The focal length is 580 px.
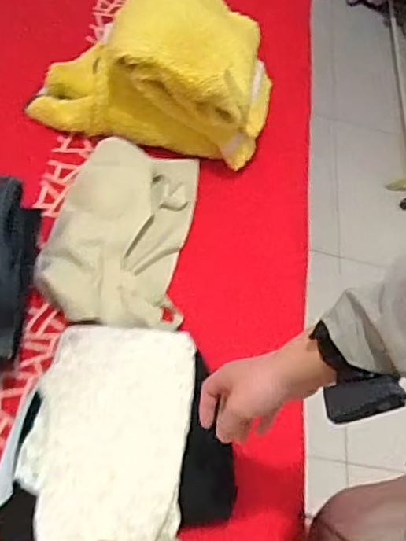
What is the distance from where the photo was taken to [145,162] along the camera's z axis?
44.10 inches

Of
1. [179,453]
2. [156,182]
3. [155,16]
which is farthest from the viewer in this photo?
[156,182]

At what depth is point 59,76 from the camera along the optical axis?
1.155 m

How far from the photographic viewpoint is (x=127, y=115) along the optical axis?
3.548 ft

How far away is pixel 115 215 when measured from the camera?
3.395 ft

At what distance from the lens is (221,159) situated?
115.9 centimetres

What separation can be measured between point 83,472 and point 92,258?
346 millimetres

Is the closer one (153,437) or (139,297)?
(153,437)

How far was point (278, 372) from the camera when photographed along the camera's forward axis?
0.587 m

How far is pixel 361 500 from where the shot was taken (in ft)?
2.815

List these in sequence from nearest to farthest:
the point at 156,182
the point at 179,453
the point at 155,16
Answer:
the point at 179,453
the point at 155,16
the point at 156,182

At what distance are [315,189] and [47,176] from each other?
4.056 ft

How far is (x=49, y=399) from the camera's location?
83.6 centimetres

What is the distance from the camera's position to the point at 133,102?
1.047m

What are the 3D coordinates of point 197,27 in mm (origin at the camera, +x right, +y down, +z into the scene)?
(-11, -451, 1032)

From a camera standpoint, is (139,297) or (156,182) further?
(156,182)

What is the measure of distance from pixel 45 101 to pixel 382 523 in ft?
3.002

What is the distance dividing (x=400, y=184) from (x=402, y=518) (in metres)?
1.510

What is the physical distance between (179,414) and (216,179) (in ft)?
1.612

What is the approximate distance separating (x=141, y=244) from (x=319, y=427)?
0.473m

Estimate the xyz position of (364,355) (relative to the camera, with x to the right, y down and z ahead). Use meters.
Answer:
(0.147, 0.076, 0.530)

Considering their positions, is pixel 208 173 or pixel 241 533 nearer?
pixel 241 533

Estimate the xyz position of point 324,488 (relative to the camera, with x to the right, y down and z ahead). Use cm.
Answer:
(22.7, 40.3, 111.6)
